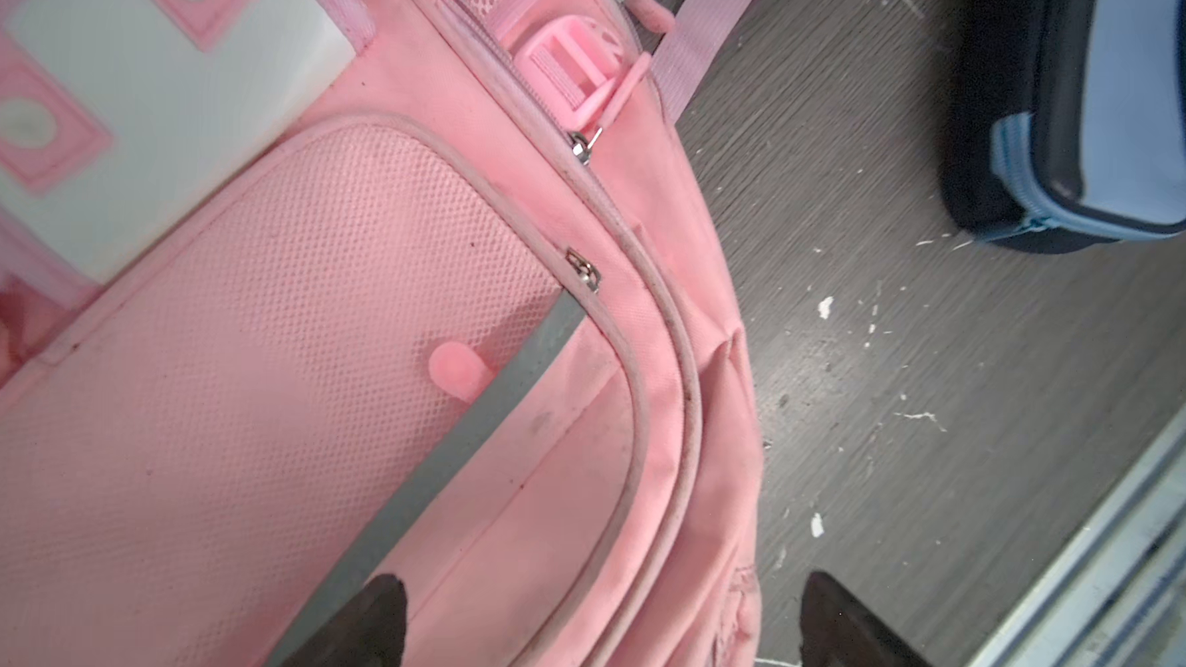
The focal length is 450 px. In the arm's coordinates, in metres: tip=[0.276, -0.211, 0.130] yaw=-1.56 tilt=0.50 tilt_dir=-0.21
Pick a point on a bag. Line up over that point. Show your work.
Bag: pixel (220, 415)
Where the gripper would land: (575, 527)
Offset right in the picture ≈ -0.103 m
Offset up in the picture ≈ 0.034 m
Picture right, in the arm's axes = (cos(yaw), sin(yaw)) = (cos(-1.56), sin(-1.56)) = (0.011, -1.000)
Picture up, in the arm's axes = (-sin(yaw), cos(yaw)) = (1.000, 0.011)
Move = offset right × picture right + offset up × picture up = -0.103 × (0.011, -1.000) + 0.034 × (1.000, 0.011) = (0.033, 0.103) m
Goal = tip + move = (0.276, -0.211) + (0.033, 0.103) = (0.309, -0.108) m
Distance to move = √(0.033² + 0.103²) = 0.108 m
Already lined up (within 0.02 m)? 0.108 ≥ 0.02, so no
